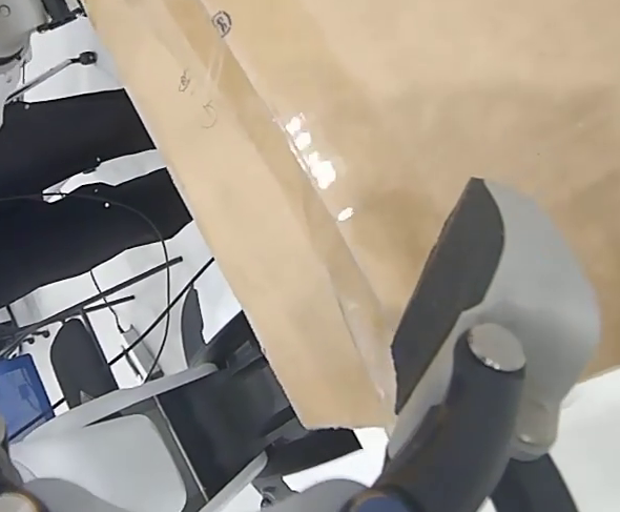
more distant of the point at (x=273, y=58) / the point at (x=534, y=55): The point at (x=273, y=58)
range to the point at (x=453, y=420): 76 millimetres
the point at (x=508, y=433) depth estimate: 77 millimetres
